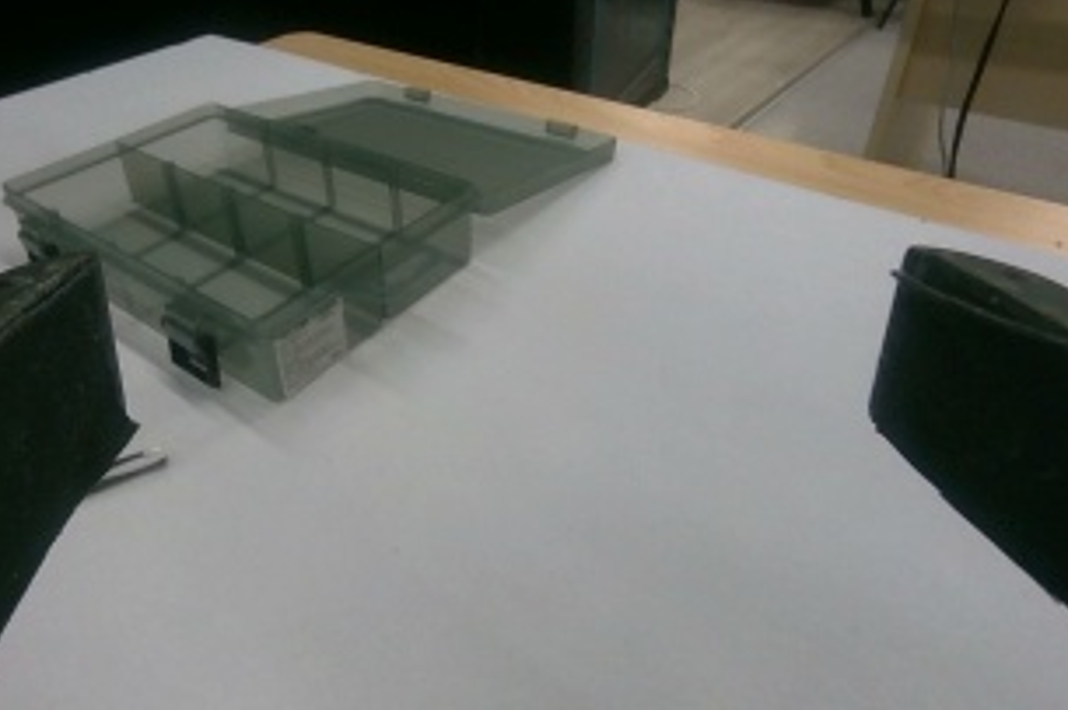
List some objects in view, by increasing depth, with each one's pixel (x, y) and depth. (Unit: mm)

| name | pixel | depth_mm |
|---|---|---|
| small metal rod | [145, 459] | 269 |
| translucent gray plastic box | [260, 250] | 370 |

